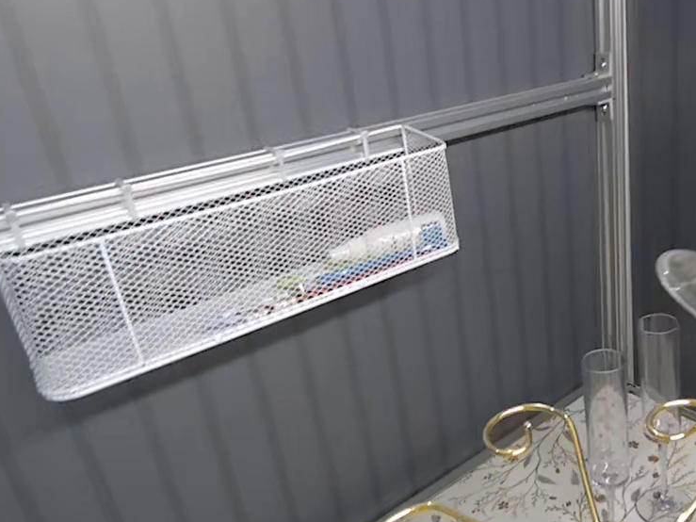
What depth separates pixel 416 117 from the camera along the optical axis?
2.515 feet

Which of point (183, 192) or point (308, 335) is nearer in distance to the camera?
point (183, 192)

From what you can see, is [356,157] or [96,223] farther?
[356,157]

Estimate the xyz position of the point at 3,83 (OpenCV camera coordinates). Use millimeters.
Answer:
(-262, -129, 586)

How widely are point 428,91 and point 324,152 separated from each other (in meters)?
0.159

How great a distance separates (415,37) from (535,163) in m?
0.253

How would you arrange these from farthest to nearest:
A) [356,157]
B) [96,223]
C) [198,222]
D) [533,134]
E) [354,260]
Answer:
[533,134] > [356,157] > [354,260] > [96,223] > [198,222]

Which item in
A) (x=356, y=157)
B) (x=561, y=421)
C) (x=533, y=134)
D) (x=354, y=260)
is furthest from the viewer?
(x=561, y=421)

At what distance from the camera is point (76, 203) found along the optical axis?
60.8cm

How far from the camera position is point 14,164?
1.970 ft

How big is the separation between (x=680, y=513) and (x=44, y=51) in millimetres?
791

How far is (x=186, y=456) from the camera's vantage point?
72.1 cm

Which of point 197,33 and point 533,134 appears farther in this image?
point 533,134

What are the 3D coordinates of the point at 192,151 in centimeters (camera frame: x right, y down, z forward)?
(-13.9, -9.6, 66.2)

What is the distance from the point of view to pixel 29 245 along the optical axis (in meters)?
0.588

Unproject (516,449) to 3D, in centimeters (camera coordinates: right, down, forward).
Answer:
(24.5, 25.5, 87.2)

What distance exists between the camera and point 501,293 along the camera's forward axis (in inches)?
35.21

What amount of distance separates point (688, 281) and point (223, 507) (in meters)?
0.608

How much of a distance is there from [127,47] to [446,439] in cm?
60.0

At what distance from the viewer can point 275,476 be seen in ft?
2.544

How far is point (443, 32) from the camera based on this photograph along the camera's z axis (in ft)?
2.510

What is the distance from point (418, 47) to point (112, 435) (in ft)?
1.661

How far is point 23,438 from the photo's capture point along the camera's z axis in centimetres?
64.5
